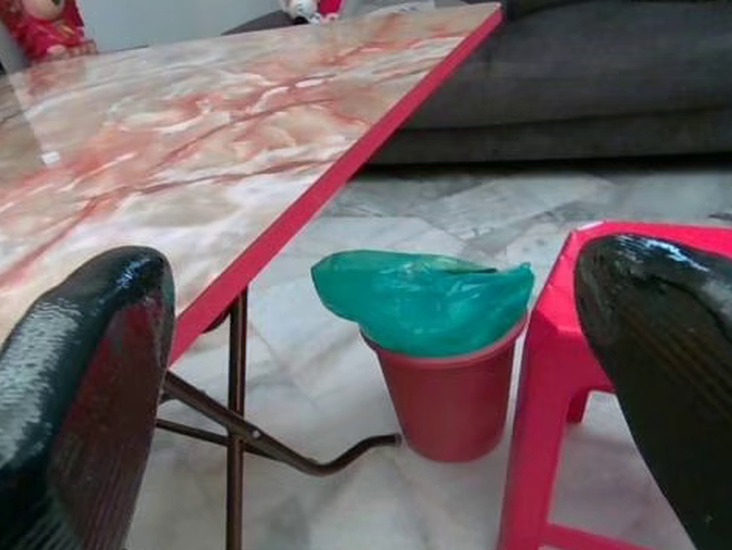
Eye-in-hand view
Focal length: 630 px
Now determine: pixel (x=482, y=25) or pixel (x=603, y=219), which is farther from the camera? pixel (x=603, y=219)
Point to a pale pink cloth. can't see any pale pink cloth
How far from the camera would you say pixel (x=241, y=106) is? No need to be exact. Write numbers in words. twenty-two inches
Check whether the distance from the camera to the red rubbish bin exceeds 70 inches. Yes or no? no
